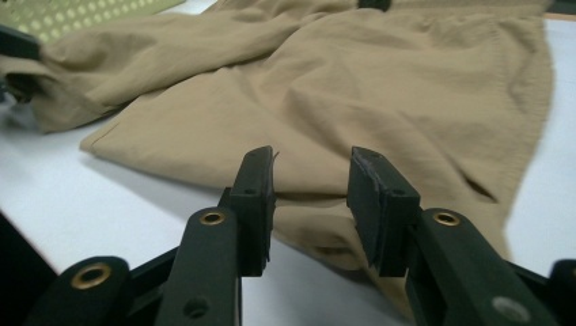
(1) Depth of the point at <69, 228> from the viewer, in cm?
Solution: 18.7 centimeters from the camera.
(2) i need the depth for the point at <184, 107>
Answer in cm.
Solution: It's 23.7 centimeters away.
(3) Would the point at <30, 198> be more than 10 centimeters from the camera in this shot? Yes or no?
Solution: yes
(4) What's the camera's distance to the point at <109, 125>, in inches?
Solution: Close to 9.4 inches.
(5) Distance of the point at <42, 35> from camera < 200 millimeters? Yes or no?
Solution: no
